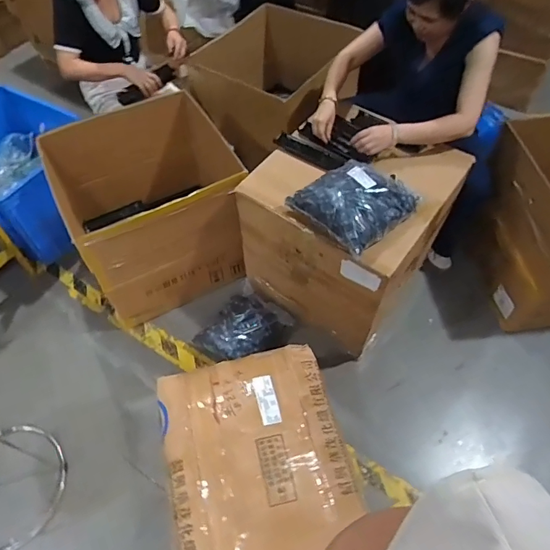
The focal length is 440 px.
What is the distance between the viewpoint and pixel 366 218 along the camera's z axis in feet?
3.687

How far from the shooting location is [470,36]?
1.327 meters

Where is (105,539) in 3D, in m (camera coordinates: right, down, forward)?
(-0.499, 0.776, 1.292)

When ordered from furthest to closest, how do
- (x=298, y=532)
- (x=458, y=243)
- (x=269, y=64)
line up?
(x=269, y=64) → (x=458, y=243) → (x=298, y=532)

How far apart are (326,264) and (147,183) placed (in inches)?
38.19

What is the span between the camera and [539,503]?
9.01 inches

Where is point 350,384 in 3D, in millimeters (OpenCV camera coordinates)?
(258, 375, 1520)

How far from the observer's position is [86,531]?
1.298 metres

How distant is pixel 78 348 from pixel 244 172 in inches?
33.96

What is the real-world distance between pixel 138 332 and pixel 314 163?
0.884 metres

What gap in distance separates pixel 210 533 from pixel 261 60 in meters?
2.026

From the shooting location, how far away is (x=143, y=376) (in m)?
1.477

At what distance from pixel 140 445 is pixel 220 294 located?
609 mm

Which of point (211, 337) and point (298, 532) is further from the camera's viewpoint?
point (211, 337)

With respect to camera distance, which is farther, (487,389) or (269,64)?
(269,64)

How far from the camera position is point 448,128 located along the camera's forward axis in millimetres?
1325

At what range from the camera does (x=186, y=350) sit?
1572 millimetres

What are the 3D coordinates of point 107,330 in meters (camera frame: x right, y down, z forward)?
(-0.644, 0.212, 1.671)

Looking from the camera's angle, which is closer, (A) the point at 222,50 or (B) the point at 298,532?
(B) the point at 298,532

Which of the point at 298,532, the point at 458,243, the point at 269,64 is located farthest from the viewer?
the point at 269,64

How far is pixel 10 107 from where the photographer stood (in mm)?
1894

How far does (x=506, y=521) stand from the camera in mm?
214

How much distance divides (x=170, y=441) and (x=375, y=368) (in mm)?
726
